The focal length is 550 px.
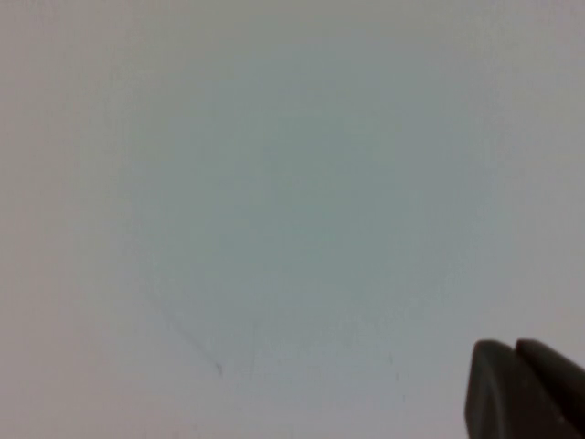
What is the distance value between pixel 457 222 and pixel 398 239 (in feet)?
0.190

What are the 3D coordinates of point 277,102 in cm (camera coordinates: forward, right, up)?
(53.0, -0.7, 11.9)

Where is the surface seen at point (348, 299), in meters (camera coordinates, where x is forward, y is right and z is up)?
(0.549, 0.064, -0.073)

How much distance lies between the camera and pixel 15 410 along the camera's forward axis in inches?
22.19

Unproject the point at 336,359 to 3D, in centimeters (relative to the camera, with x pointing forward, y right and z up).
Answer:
(55.7, 5.2, -13.5)

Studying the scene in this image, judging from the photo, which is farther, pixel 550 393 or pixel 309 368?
pixel 309 368

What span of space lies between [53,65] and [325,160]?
275mm

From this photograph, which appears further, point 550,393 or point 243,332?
point 243,332

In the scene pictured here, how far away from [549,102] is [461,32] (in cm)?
10.7

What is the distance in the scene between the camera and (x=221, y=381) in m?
0.565

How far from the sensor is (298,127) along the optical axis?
532mm

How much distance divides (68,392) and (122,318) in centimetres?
9.5

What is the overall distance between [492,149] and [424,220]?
0.092 meters

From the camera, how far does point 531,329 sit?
54.6 cm

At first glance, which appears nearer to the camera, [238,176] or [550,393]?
[550,393]

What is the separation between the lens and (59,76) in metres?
0.531

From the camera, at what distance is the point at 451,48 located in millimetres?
520

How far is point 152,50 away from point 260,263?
9.00 inches

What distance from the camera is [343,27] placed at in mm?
521

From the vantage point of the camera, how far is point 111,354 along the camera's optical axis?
559 millimetres

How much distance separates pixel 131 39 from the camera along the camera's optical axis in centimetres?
52.6
